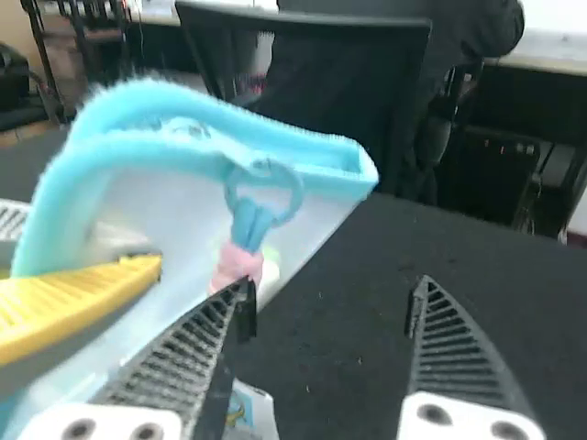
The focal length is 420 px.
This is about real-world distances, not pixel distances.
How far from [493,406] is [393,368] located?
0.698ft

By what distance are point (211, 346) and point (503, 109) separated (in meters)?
1.416

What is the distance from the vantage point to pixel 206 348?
99mm

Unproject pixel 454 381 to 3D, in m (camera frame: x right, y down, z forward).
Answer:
(0.036, 0.036, 0.091)

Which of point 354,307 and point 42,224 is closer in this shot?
point 42,224

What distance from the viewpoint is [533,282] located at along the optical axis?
1.139ft

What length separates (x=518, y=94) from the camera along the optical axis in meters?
1.249

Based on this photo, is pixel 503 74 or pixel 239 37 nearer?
pixel 239 37

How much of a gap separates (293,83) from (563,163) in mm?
1053

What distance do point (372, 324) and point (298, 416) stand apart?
9.1cm

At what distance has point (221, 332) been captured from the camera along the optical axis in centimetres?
10.5

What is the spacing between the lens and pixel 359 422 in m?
0.255

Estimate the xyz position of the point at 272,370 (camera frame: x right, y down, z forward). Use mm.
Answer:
(-10, 105, 284)

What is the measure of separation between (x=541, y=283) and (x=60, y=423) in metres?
0.370

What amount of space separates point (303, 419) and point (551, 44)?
141.4 cm

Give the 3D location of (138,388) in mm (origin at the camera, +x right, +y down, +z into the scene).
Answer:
(-31, 36, 87)

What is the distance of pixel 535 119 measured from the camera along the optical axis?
127.1 cm

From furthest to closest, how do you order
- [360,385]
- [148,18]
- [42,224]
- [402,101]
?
[148,18], [402,101], [360,385], [42,224]

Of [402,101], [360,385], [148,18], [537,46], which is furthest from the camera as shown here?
[148,18]

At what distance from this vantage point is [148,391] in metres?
0.086

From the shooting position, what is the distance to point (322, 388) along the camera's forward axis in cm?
27.3

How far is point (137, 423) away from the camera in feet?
0.246

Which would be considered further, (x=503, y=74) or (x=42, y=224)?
(x=503, y=74)
